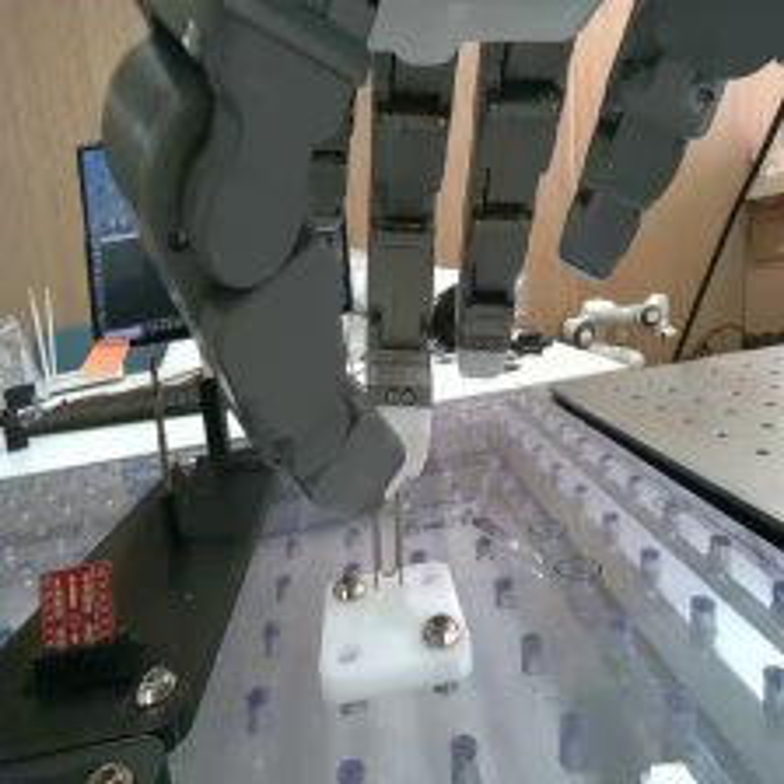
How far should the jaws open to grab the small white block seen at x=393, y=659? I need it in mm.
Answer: My estimate is 38 millimetres.
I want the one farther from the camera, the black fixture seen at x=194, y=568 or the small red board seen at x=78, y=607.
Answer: The black fixture, I'd say.
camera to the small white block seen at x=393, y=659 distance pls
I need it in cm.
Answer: I'd say 12.3 centimetres.
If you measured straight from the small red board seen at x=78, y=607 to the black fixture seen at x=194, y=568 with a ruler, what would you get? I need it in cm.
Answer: They're about 4.7 centimetres apart.
